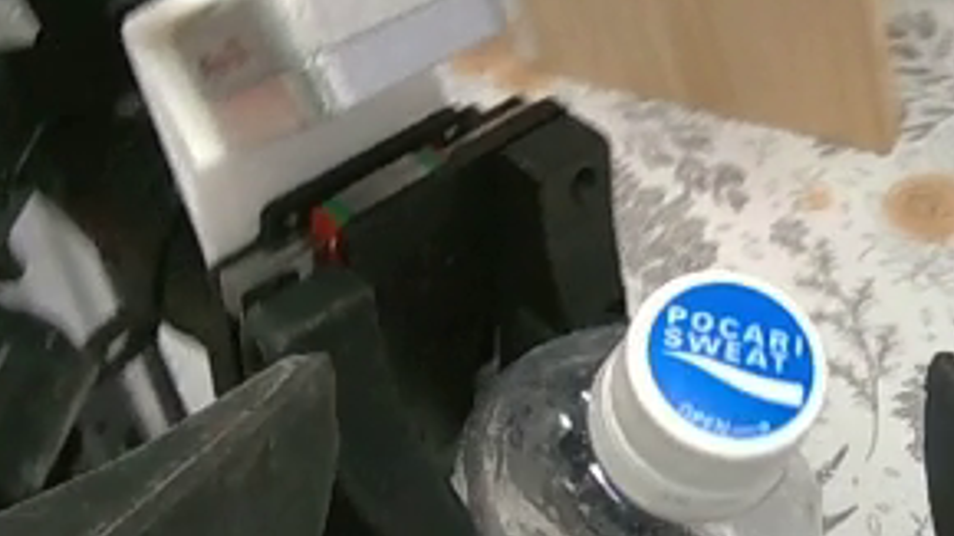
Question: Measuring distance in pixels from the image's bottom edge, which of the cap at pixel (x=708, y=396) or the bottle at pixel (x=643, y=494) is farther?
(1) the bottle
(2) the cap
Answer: (2)

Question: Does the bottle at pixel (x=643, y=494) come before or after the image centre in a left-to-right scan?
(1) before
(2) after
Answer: (2)

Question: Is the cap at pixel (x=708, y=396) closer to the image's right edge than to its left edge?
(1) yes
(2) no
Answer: (1)

